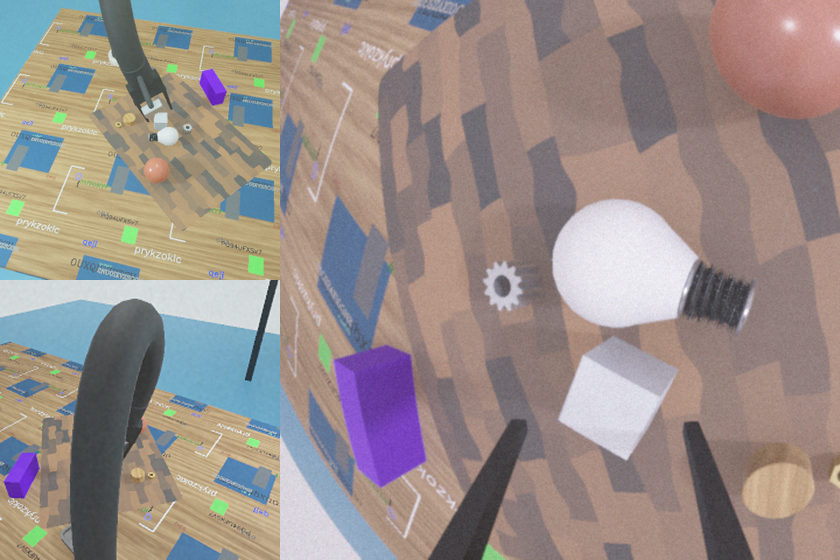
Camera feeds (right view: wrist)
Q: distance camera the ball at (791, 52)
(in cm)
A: About 8.2cm.
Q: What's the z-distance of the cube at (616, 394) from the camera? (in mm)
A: Approximately 148mm.
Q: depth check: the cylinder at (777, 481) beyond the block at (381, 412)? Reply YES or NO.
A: NO
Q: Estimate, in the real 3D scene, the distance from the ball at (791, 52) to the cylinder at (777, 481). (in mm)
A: About 179mm apart.
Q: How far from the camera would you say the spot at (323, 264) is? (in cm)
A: Roughly 35.7cm.
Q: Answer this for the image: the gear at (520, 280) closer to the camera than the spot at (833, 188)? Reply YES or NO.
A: NO
